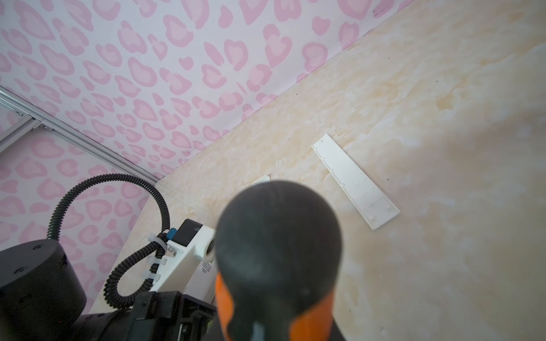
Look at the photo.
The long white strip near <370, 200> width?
2.9 centimetres

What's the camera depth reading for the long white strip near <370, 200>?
19.7 centimetres

